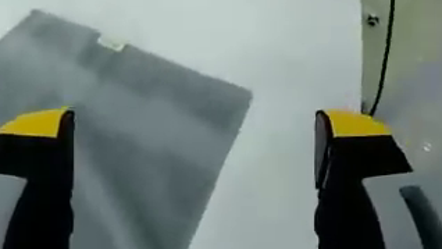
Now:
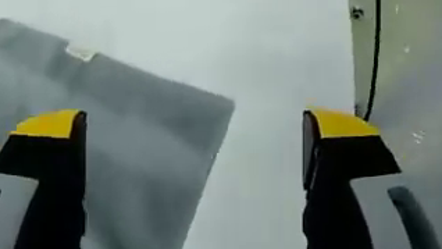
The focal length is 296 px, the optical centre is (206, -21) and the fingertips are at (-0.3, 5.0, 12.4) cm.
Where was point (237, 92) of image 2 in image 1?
[254, 85]
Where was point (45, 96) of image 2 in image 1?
[76, 83]
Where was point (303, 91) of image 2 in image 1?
[315, 89]
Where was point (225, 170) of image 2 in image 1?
[242, 156]
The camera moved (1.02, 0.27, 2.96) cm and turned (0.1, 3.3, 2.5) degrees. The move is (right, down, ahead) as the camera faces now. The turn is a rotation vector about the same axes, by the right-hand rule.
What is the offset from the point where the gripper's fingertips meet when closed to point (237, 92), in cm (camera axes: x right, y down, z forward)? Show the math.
Same point in image 1: (254, 85)
Lens distortion: small
With the camera's turn undone = (254, 85) rotated by (-0.1, -3.3, -2.5) degrees = (241, 83)
Shift in y = 83 - 92 = -9 px, too small to triangulate
Estimated depth: about 26.8 cm
Right of the camera: about 2.9 cm
Down from the camera: about 10.9 cm
Offset = (right, down, depth) - fingertips = (2.9, 10.9, 26.8) - (-0.3, 5.0, 12.4) = (3.2, 5.9, 14.4) cm
Between the fingers? no
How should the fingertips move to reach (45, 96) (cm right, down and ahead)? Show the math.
Same point in image 1: (76, 83)
Lens distortion: too large to triangulate
Estimated depth: about 25.3 cm
Right of the camera: about -16.6 cm
Down from the camera: about 12.0 cm
Offset = (right, down, depth) - fingertips = (-16.6, 12.0, 25.3) - (-0.3, 5.0, 12.4) = (-16.3, 7.0, 12.9) cm
Between the fingers? no
